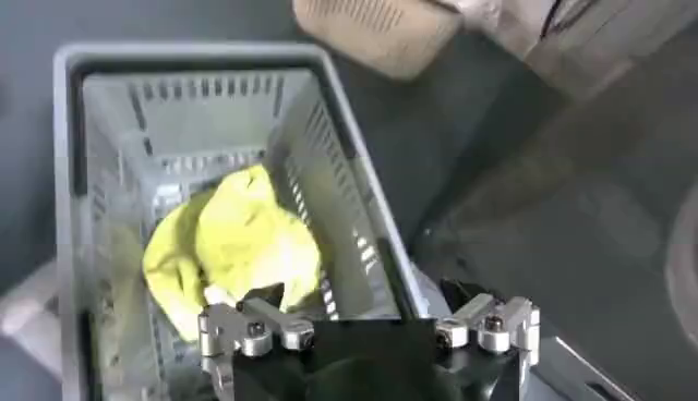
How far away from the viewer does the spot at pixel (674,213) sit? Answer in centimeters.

30.3

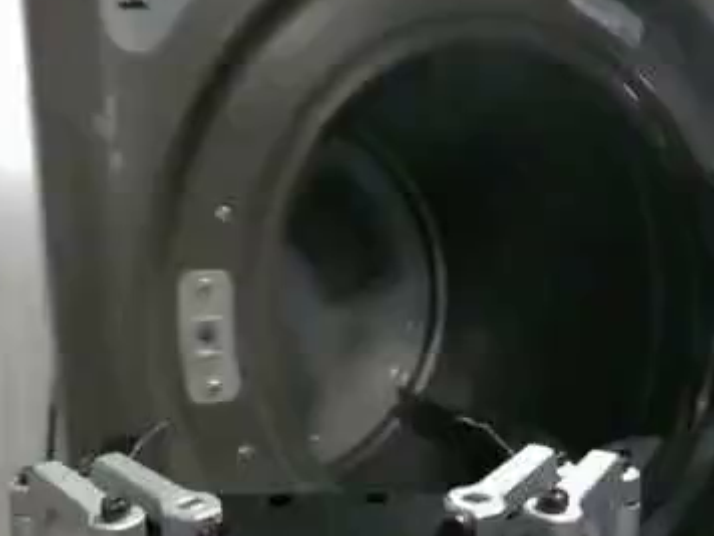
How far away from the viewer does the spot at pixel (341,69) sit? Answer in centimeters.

44.1

